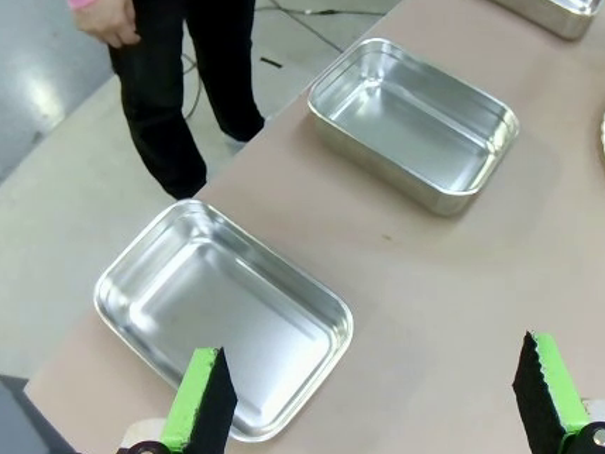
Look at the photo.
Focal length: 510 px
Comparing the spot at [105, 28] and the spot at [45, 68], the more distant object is the spot at [45, 68].
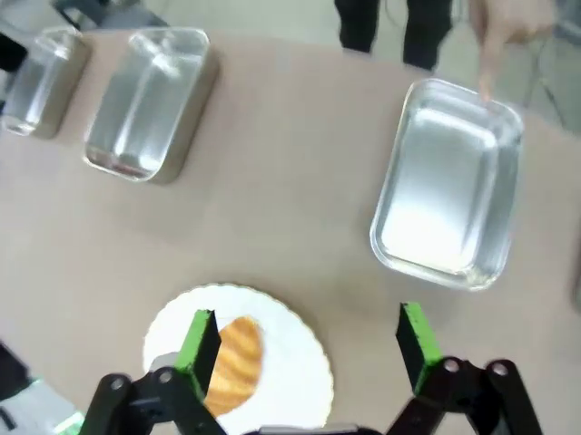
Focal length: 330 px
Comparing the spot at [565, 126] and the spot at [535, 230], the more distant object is the spot at [565, 126].
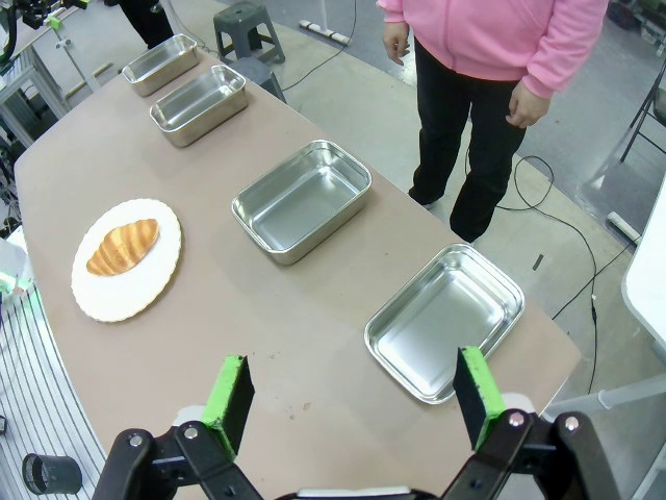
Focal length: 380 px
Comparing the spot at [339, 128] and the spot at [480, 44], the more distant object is the spot at [339, 128].
